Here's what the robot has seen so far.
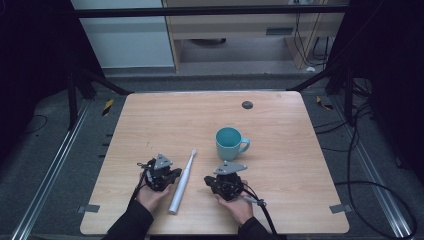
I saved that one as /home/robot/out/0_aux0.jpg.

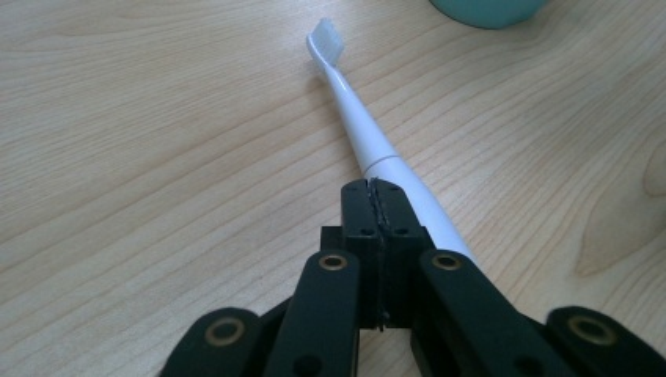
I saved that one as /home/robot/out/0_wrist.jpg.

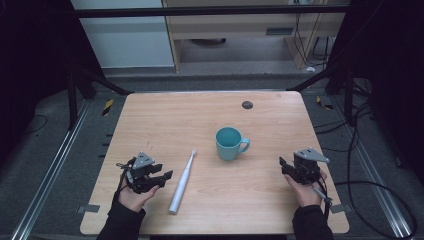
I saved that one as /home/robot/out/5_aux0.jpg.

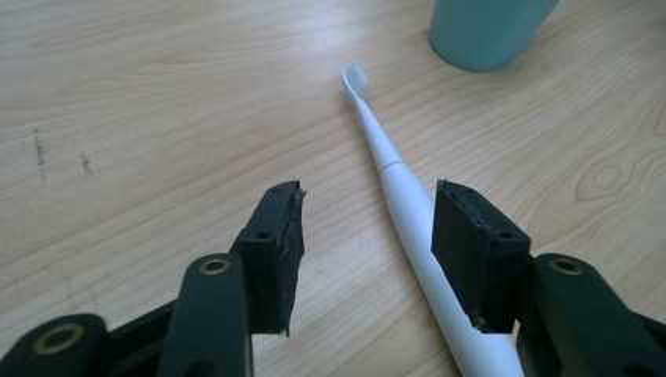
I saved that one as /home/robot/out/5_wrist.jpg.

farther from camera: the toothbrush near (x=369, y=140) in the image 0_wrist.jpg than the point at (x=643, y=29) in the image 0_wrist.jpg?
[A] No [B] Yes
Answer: A
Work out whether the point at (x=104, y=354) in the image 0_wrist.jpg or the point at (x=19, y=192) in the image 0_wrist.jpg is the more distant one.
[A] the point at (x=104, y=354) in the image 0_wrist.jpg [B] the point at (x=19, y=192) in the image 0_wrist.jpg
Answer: B
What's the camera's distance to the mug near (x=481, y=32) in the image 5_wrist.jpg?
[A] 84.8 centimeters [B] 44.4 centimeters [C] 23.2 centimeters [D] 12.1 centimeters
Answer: C
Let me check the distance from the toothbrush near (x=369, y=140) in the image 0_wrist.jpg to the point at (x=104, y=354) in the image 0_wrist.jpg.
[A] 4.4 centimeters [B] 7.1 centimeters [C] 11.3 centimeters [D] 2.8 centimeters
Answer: C
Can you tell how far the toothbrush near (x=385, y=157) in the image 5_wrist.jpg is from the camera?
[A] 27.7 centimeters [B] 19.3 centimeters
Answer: B
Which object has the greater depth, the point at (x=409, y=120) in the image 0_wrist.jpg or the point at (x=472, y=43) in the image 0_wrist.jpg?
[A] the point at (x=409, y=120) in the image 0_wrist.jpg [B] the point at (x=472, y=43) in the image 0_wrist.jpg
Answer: B
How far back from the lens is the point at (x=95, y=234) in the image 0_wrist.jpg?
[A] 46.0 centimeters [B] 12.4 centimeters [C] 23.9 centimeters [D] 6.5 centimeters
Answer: B
